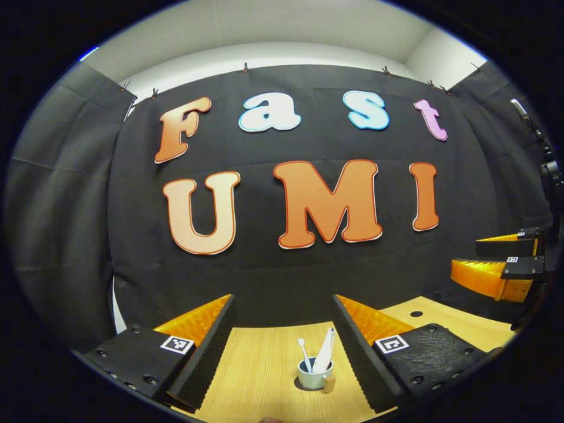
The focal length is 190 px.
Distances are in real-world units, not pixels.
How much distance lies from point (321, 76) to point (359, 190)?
489 millimetres

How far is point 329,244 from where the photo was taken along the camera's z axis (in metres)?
0.487

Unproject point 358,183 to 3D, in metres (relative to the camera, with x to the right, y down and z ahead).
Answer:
(0.214, -0.090, 0.495)

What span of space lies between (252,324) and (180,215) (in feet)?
1.381

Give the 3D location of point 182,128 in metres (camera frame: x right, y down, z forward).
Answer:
(-0.333, -0.314, 0.509)

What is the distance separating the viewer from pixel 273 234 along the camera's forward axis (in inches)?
19.08

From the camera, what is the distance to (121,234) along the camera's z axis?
1.505ft

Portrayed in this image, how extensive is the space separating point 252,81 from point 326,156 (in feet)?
1.332

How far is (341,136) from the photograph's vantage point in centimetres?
50.4

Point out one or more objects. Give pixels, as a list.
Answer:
- desktop (255,375)
- small brown coaster (328,384)

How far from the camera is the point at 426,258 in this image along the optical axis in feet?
1.592

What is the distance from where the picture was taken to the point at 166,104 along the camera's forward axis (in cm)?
51.2

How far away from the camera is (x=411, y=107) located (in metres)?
0.487

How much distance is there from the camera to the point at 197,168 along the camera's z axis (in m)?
0.496

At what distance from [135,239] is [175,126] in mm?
452
